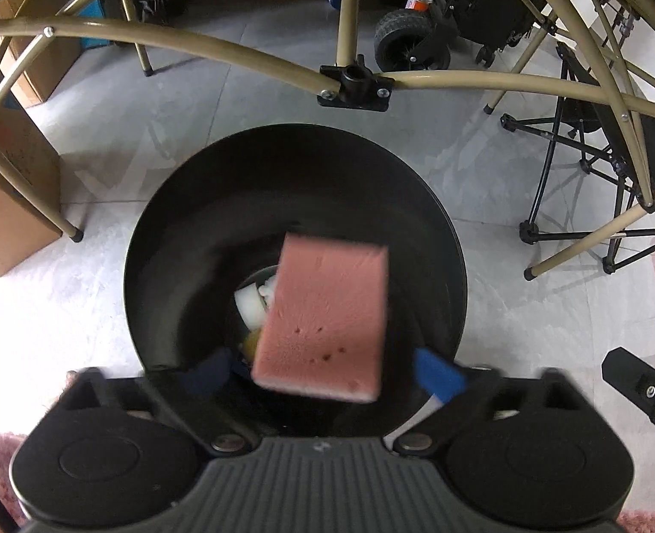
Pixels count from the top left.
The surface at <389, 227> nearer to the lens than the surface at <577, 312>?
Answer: yes
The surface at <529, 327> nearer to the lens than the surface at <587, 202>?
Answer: yes
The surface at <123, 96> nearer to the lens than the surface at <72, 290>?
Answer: no
